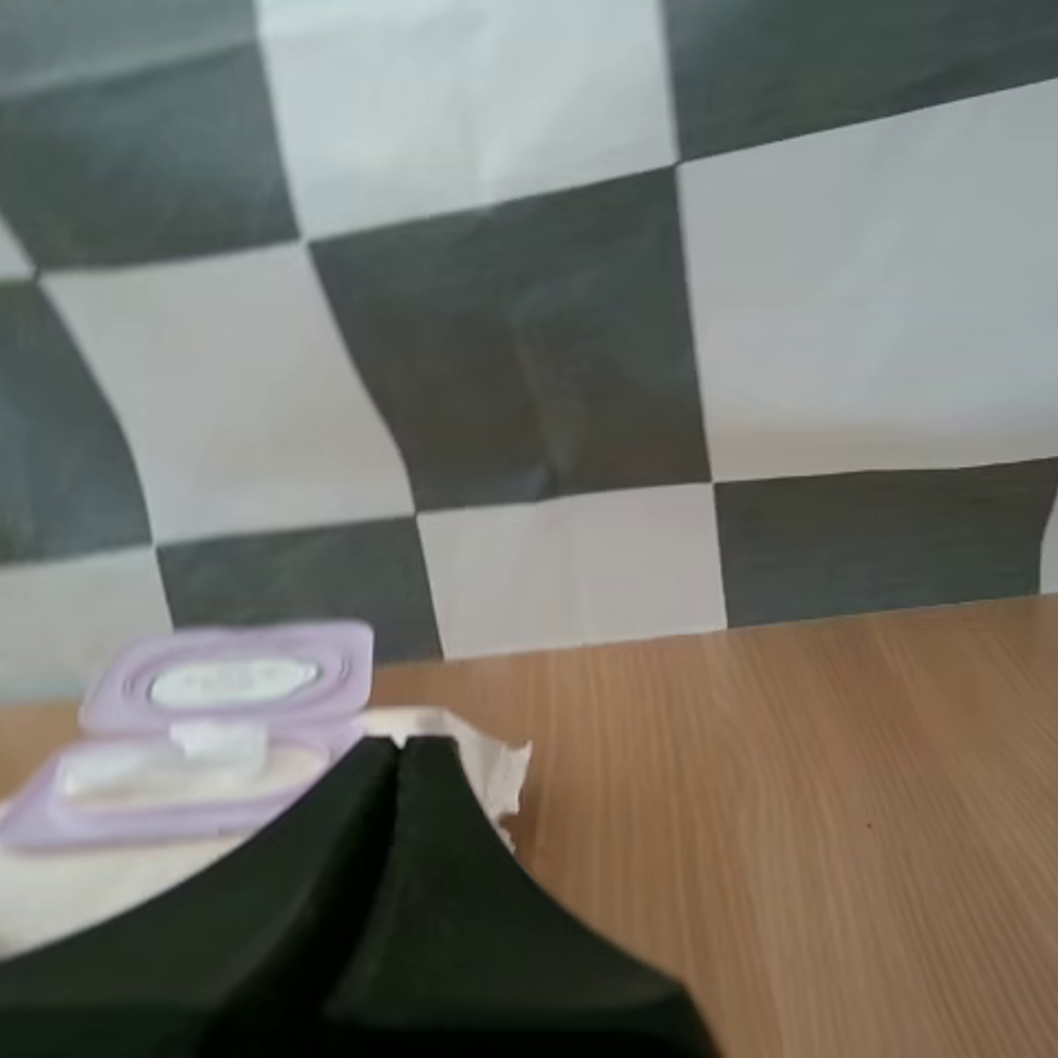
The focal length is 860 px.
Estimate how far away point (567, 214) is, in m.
0.35
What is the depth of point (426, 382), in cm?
40.7
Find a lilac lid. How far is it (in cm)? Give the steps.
Location: (292, 673)
Endpoints: (98, 682), (371, 670)
Size in pixels = sqrt((371 - 98)^2 + (682 - 670)^2) = 273 px
Real size ≈ 10.9 cm
Depth = focal length * real size / size in pixels = 860 * 10.9 / 273 = 34.3 cm
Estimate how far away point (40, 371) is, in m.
0.44
